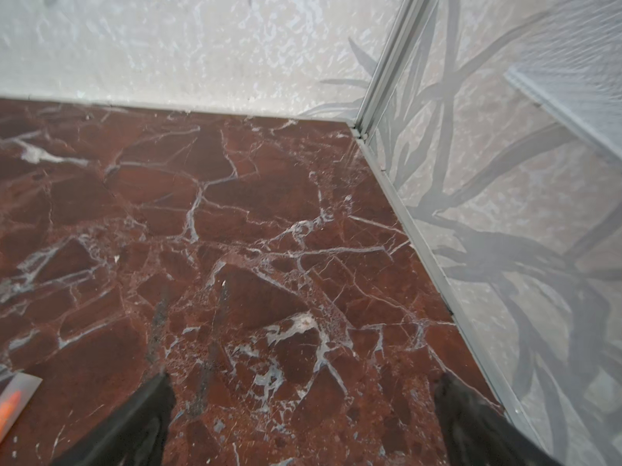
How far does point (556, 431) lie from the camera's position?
28.7 centimetres

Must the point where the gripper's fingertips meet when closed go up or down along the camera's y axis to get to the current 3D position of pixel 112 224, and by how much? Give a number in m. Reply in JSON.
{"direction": "up", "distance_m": 0.059}

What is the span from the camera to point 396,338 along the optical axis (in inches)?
10.84

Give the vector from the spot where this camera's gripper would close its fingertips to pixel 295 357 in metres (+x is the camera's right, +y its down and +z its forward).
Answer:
(-0.010, 0.055, 0.144)

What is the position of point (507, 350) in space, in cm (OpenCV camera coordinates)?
(23.7, 13.4, 32.7)

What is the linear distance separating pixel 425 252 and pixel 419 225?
3.48 inches

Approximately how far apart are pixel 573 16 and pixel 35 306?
1.761 feet

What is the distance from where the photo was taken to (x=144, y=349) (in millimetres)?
209

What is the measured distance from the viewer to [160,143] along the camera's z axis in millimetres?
341

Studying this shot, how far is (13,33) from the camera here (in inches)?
12.12

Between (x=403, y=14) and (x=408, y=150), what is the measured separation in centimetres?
18.8

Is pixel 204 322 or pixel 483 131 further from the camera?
pixel 483 131

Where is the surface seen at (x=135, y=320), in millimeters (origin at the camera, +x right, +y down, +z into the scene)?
(-151, 70, 219)

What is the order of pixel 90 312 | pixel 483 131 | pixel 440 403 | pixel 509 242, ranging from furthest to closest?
pixel 483 131
pixel 509 242
pixel 90 312
pixel 440 403

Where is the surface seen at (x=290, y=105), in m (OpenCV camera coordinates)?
(-0.039, -0.219, 0.484)

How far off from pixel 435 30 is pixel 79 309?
54.0cm

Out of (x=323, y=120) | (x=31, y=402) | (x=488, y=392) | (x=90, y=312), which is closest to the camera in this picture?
(x=31, y=402)

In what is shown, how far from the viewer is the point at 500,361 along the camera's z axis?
335 mm

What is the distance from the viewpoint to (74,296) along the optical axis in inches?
8.50

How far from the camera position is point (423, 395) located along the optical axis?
0.818 ft

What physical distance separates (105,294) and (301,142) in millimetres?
321

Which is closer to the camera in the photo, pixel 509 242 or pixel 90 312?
pixel 90 312

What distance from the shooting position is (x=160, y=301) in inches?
9.17

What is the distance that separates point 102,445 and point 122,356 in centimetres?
17.9

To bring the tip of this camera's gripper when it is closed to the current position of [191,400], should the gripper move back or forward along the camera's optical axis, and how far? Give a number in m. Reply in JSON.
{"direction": "forward", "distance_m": 0.105}

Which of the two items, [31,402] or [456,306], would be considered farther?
[456,306]

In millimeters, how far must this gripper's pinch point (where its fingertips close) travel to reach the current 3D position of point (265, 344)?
154
